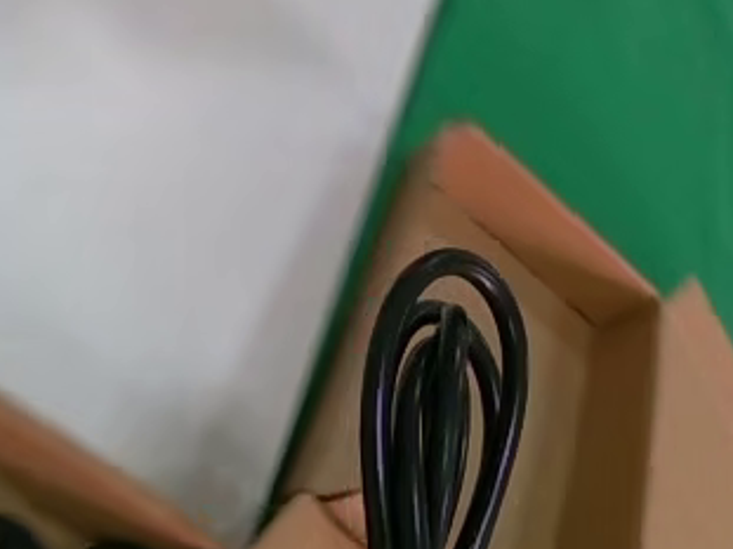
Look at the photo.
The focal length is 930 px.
The distance from the camera to the spot at pixel 317,533 is 365 mm.
Seen from the camera, the spot at pixel 300,64 lies at a depth of 515 mm.
The distance from the camera to the spot at pixel 522,53 is 676 mm.
Measured in 3D, the distance from the spot at pixel 583,130 to the spot at pixel 300,64 is 266 mm.
The spot at pixel 100,406 and the spot at pixel 522,53 sit about 436 mm from each other.
The straight-line distance between the spot at pixel 665,180 and the spot at pixel 317,533 is 496 mm.
From the lens, the spot at pixel 583,130 is about 693 mm away.
The spot at pixel 246,3 sits 504 mm from the camera.
